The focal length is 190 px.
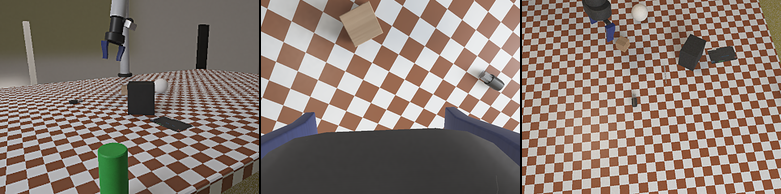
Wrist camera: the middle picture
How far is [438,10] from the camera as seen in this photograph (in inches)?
8.95

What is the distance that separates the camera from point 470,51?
0.258 m

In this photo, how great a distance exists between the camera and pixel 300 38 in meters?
0.207

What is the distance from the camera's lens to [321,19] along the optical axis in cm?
20.4

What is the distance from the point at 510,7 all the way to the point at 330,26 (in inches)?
8.89

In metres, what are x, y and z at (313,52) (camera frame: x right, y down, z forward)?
(-0.090, -0.052, 0.215)

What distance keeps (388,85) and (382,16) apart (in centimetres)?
8.6

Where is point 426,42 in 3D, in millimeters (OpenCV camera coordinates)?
(46, -69, 240)

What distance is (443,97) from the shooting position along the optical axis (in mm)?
278

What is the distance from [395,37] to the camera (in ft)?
0.752

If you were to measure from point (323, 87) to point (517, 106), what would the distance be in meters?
0.303

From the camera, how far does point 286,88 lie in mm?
225

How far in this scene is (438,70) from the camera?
0.259 meters

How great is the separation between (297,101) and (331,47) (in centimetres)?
8.2

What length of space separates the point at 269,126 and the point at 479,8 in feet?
1.005

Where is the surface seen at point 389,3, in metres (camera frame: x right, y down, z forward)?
(-0.001, -0.106, 0.213)

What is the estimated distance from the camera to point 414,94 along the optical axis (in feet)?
0.872
